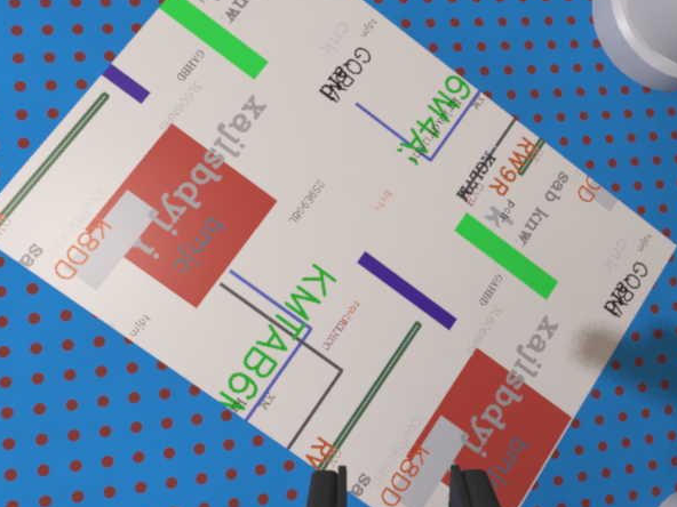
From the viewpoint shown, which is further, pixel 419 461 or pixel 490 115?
pixel 490 115

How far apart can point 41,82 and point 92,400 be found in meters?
0.153

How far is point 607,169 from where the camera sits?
31.4cm

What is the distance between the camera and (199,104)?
0.282 metres

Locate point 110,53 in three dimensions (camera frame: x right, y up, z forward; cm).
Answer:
(-11.2, 9.8, 27.8)

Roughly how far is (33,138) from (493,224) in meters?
0.232

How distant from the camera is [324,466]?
0.905 ft

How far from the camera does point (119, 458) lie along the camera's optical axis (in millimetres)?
262

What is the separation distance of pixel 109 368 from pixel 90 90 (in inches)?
5.26

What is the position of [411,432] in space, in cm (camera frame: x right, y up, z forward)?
(3.7, -9.0, 28.4)

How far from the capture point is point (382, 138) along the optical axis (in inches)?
11.62

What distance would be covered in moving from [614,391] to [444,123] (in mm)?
170

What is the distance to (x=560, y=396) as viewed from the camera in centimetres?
29.7

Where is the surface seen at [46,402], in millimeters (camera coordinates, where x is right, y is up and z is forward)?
(-134, -68, 260)

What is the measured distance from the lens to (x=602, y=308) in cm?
30.6

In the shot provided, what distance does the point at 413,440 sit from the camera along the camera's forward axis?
28.4 centimetres

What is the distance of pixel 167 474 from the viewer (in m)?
0.265

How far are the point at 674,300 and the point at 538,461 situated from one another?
118 millimetres

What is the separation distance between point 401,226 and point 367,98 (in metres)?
0.069
